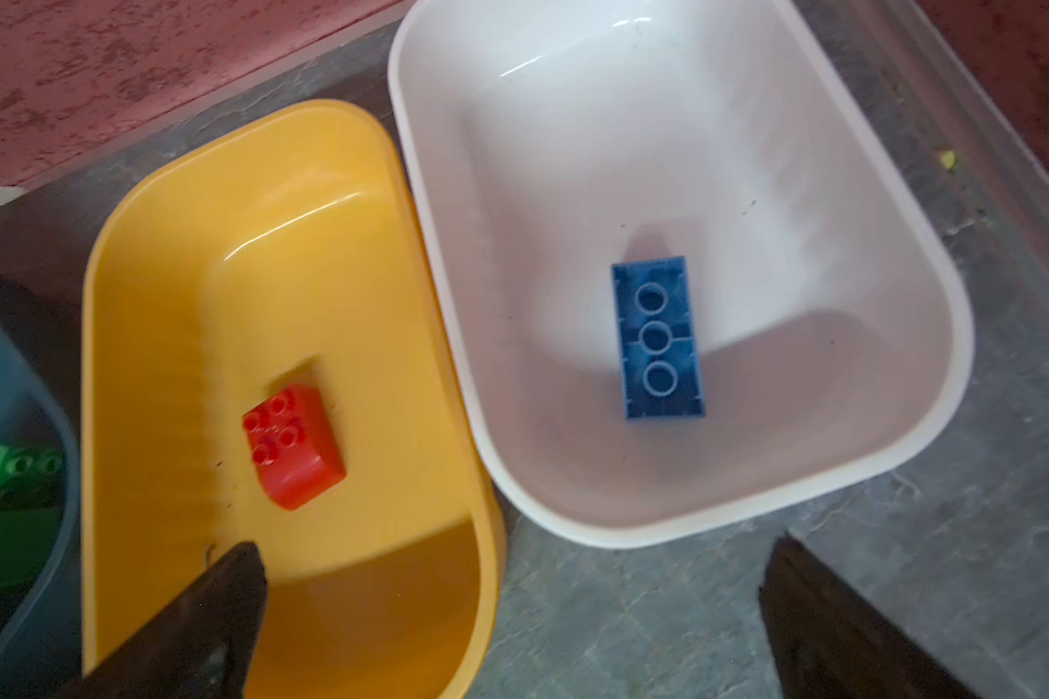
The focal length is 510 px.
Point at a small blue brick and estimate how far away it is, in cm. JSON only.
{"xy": [654, 307], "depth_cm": 22.1}
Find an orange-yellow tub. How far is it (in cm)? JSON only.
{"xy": [258, 269], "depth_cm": 29.7}
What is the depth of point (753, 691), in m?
0.195
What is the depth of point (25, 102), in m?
0.349
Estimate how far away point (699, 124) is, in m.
0.262
